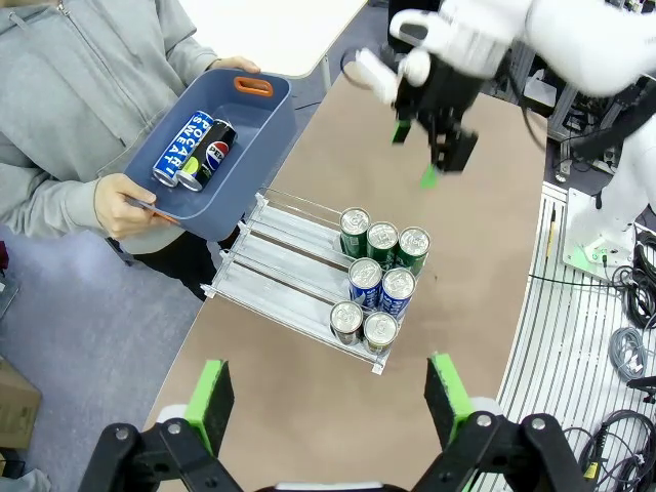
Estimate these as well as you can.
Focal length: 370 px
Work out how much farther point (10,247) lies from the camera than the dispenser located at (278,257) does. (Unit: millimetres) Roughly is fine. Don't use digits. one thousand one hundred eighty-two millimetres
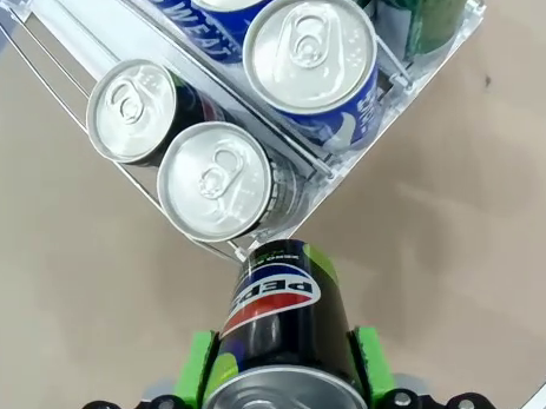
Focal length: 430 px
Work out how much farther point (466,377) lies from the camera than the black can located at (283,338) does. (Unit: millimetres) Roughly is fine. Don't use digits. one hundred fifty-six millimetres
